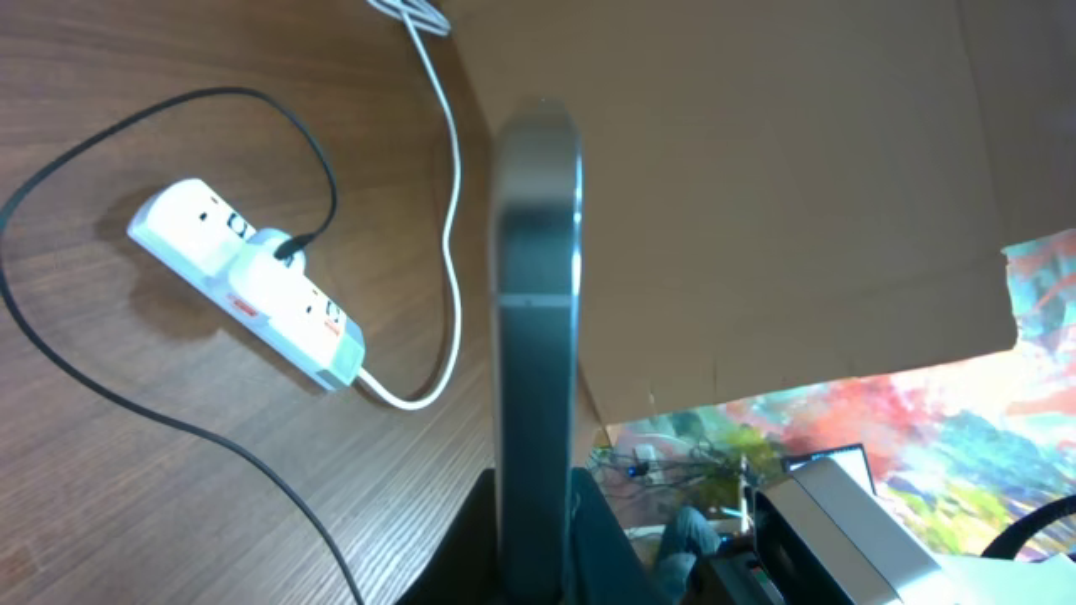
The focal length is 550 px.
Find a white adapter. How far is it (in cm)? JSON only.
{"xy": [189, 227], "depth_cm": 38.1}
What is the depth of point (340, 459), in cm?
48.1
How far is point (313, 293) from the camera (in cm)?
47.2
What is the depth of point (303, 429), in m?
0.46
